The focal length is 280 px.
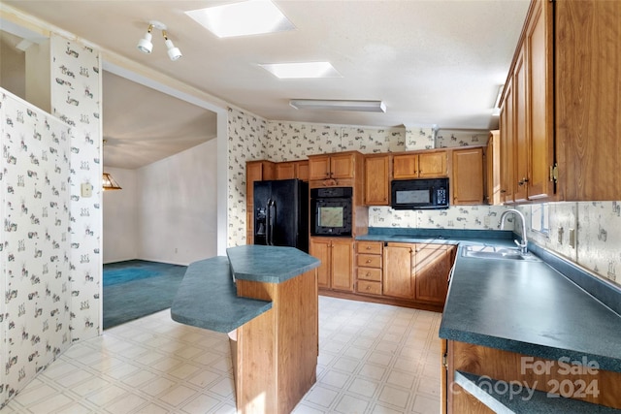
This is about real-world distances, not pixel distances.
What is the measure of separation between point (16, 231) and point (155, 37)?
190 cm

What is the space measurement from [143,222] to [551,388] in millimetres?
7775

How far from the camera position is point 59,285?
2428mm

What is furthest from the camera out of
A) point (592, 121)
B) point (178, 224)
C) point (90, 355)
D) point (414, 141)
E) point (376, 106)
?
point (178, 224)

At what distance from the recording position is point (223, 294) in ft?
5.57

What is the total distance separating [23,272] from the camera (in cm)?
203

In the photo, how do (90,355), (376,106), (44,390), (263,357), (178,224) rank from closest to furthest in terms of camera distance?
(263,357) < (44,390) < (90,355) < (376,106) < (178,224)

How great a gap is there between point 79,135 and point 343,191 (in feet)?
10.0

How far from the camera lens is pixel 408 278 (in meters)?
3.62

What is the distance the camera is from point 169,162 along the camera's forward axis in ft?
21.1

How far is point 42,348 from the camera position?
7.23ft

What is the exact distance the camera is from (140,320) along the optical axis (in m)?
3.23

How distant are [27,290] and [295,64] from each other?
290cm

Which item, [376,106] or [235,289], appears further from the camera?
[376,106]

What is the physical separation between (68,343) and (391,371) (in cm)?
286

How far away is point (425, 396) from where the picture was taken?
6.28ft

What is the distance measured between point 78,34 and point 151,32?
2.56 feet

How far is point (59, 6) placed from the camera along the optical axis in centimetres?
218

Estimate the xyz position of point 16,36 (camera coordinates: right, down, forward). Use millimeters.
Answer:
(-2693, -1567, 2578)

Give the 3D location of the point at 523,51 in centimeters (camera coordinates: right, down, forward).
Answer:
(106, -77, 140)

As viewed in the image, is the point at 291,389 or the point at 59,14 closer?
the point at 291,389

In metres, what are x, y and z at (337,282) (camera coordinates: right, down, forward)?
(0.39, 1.09, 4.06)

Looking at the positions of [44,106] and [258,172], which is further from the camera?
[258,172]
